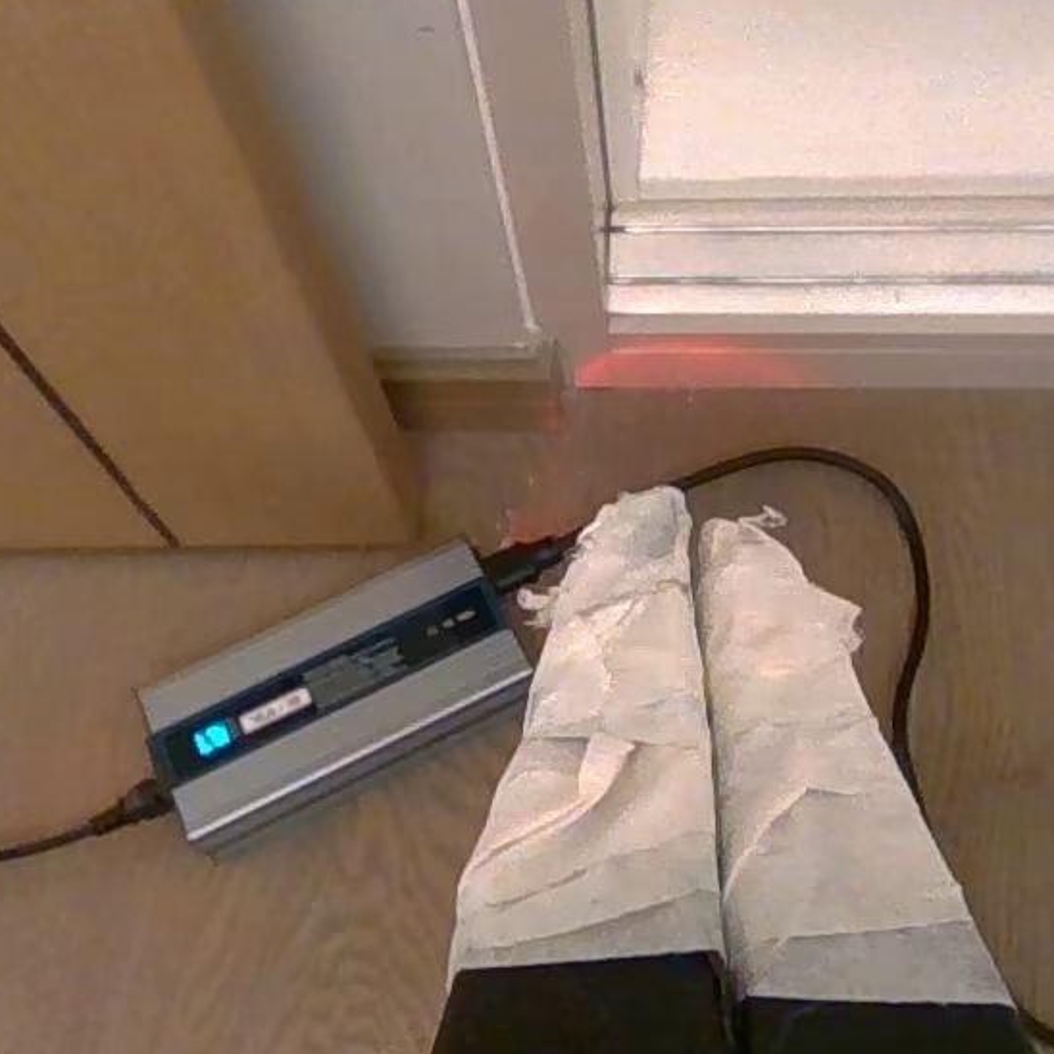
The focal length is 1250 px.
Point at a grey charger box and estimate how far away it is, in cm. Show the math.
Location: (391, 668)
Edge pixels: (162, 782), (504, 619)
Span in pixels = sqrt((504 - 162)^2 + (782 - 619)^2) = 379 px
True span ≈ 22.3 cm
Distance = focal length * true span / span in pixels = 1250 * 22.3 / 379 = 73.5 cm
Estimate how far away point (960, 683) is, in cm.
76.8
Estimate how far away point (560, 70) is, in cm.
63.0
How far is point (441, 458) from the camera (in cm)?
87.7
